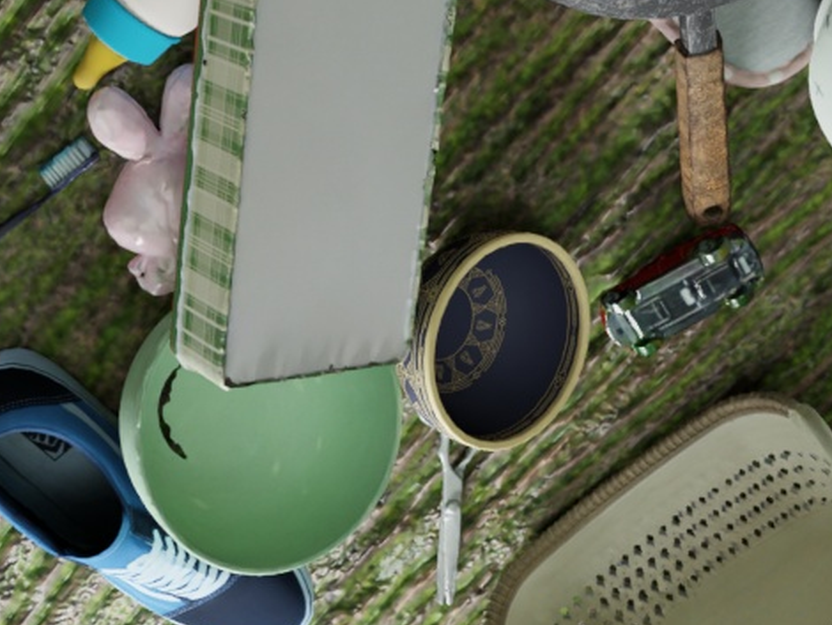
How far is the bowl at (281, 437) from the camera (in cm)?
82.6
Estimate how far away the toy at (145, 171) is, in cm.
78.3
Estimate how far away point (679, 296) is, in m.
0.855
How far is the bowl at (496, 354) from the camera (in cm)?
84.1
